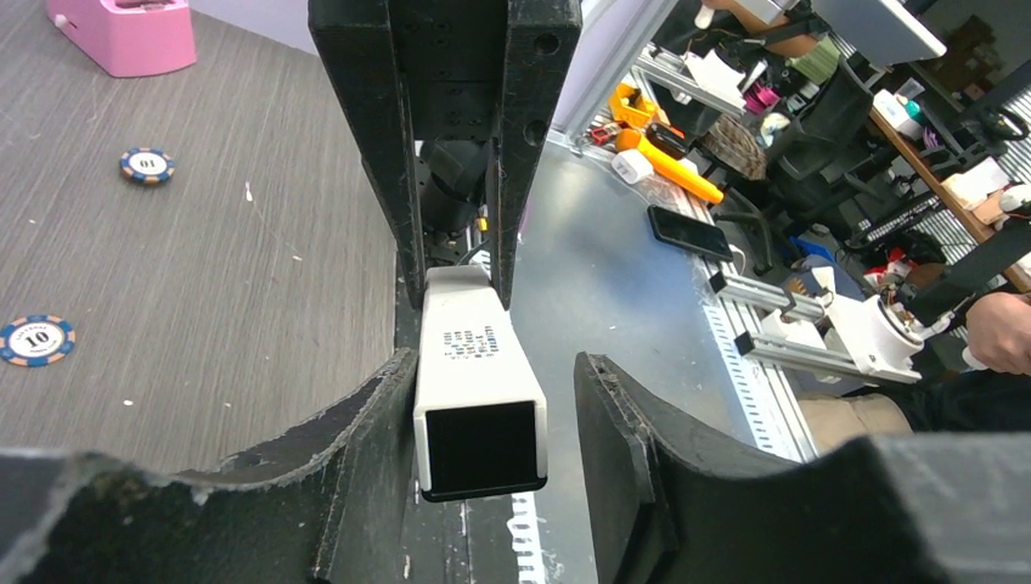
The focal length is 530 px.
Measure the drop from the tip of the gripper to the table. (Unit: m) 0.305
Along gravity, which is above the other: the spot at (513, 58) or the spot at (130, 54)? spot at (513, 58)
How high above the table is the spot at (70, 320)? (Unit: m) 0.000
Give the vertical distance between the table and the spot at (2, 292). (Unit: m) 0.000
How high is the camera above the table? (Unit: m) 0.419
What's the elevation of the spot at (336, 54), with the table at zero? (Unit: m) 0.332
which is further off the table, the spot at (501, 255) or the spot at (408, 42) spot at (408, 42)
